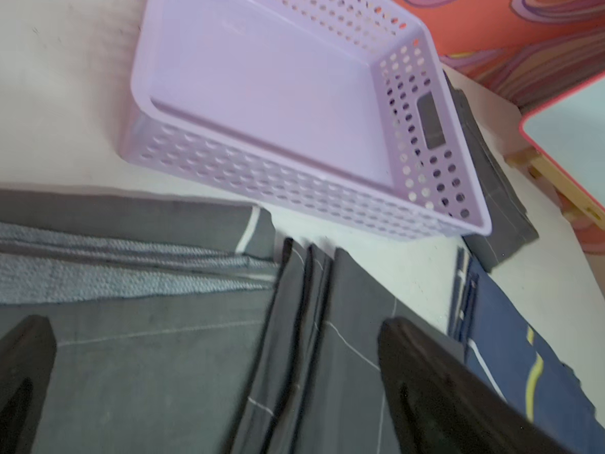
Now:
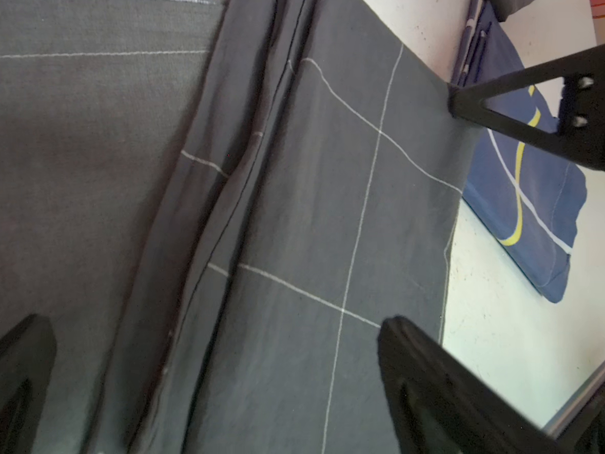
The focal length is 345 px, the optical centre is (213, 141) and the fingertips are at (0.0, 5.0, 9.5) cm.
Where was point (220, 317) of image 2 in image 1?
out of view
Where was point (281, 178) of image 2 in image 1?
[313, 422]
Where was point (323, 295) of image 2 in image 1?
out of view
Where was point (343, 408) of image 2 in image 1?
out of view
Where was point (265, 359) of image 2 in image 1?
out of view
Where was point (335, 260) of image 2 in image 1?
out of view
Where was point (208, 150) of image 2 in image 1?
[264, 397]
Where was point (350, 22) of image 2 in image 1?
[355, 288]
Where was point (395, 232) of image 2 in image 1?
out of view
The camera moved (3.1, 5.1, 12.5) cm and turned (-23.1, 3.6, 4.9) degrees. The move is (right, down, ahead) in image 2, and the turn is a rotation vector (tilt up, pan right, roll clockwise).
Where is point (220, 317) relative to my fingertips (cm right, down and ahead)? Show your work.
In image 1: out of view, so can't triangulate
Depth ≈ 14.6 cm
Right of the camera ≈ 0.3 cm
Down from the camera ≈ 7.0 cm
Offset = (right, down, depth) − fingertips = (0.3, 7.0, 14.6) − (0.0, 5.0, 9.5) = (0.3, 2.0, 5.1) cm
Between the fingers? no
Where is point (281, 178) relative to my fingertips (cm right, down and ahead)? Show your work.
In image 1: (313, 422)
Lens distortion: small, but non-square pixels can throw off triangulation
Depth ≈ 15.8 cm
Right of the camera = (x − centre x) × depth / focal length = (281 − 213) × 15.8 / 345 = 3.1 cm
Down from the camera = (y − centre y) × depth / focal length = (178 − 141) × 15.8 / 345 = 1.7 cm
Offset = (right, down, depth) − fingertips = (3.1, 1.7, 15.8) − (0.0, 5.0, 9.5) = (3.1, -3.3, 6.3) cm
Between the fingers? no
